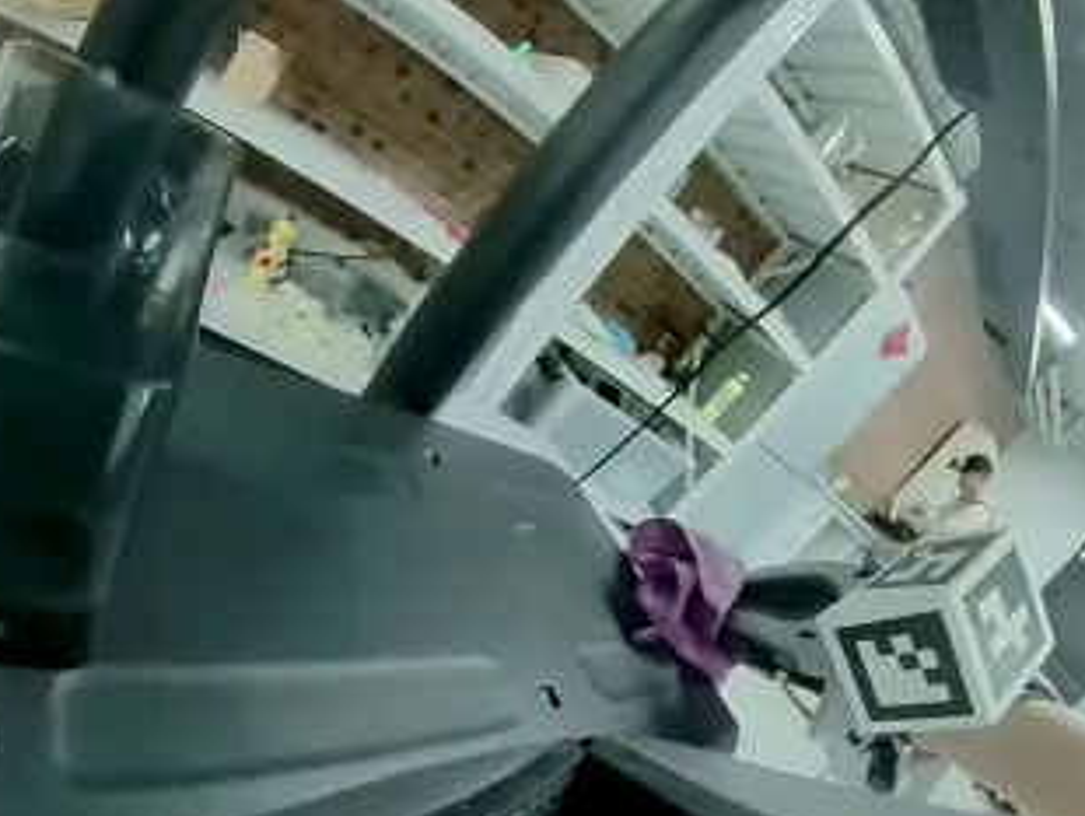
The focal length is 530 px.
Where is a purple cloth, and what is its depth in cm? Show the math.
Pixel: (684, 579)
Endpoints: (634, 595), (731, 604)
Apparent size = sqrt((731 - 634)**2 + (604 - 595)**2) = 97 px
Physical size ~ 6.0 cm
Depth = focal length * physical size / apparent size = 530 * 6.0 / 97 = 32.8 cm
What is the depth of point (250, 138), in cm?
88.0
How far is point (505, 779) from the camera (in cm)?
9.2
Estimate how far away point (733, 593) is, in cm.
32.1
